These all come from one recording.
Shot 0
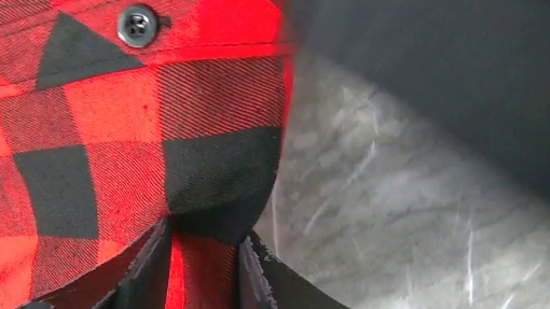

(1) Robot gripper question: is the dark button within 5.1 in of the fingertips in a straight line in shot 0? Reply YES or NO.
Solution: YES
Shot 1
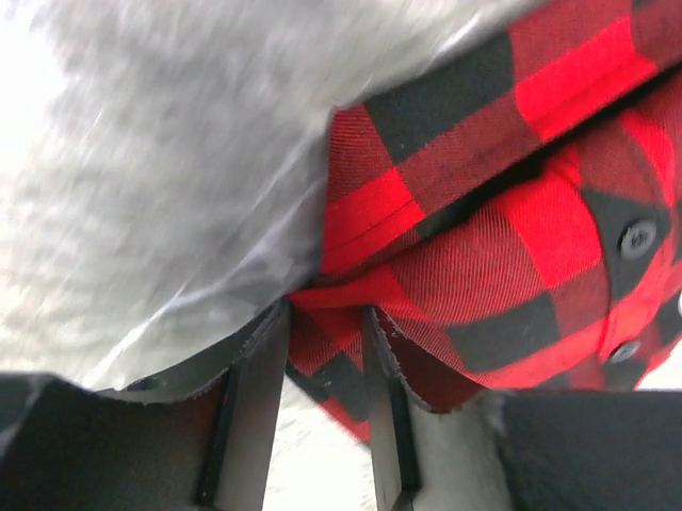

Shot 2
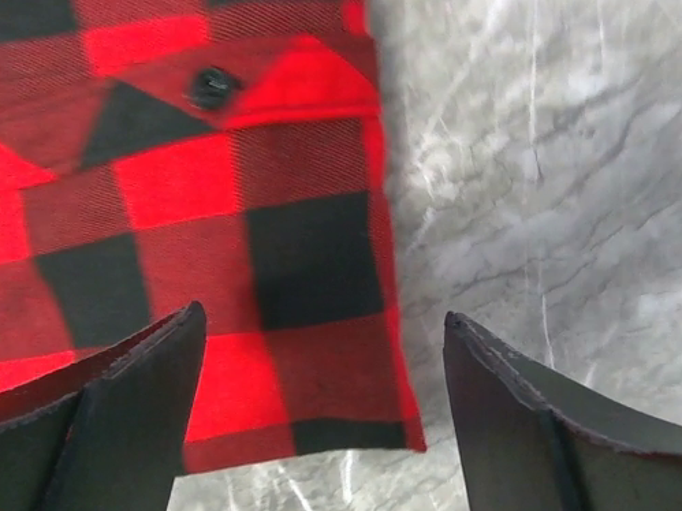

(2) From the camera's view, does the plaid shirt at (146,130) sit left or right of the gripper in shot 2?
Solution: left
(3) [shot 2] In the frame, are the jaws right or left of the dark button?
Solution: right
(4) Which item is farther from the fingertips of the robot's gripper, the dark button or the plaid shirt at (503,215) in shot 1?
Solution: the dark button
